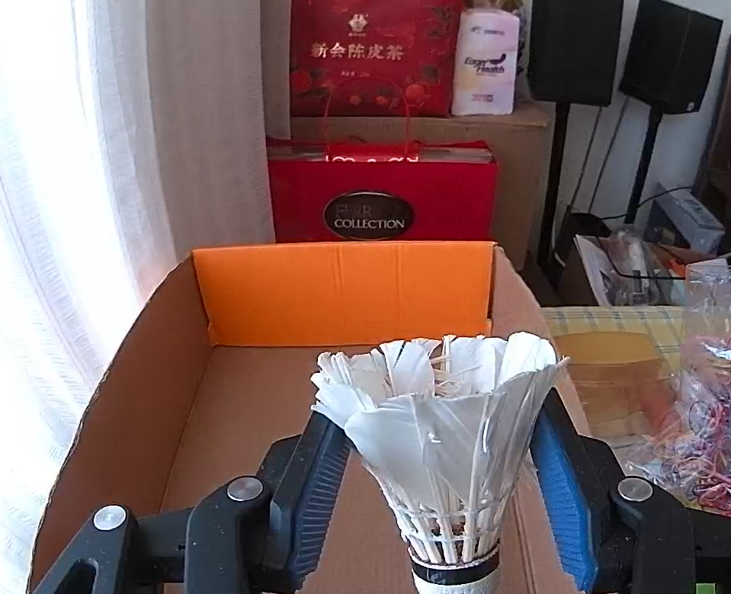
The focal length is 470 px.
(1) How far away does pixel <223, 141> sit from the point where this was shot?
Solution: 43.5 centimetres
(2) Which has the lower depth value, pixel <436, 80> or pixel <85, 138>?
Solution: Pixel <85, 138>
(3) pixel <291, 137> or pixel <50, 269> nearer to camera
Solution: Pixel <50, 269>
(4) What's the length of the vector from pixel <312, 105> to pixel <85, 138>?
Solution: 40.4 centimetres
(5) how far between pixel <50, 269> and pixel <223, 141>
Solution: 22.1 centimetres
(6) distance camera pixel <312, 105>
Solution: 60.5 centimetres
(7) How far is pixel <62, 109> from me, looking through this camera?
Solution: 23.1 centimetres
